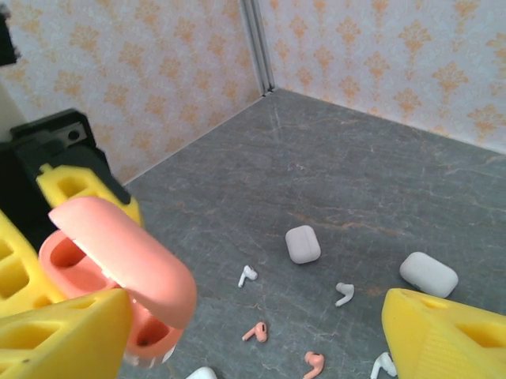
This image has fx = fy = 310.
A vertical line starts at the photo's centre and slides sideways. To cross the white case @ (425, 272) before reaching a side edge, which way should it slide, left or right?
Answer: right
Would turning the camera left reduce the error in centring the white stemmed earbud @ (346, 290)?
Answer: no
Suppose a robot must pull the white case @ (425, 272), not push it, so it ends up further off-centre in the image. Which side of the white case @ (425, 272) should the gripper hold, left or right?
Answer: right
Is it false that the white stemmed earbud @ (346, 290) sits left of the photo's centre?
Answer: yes
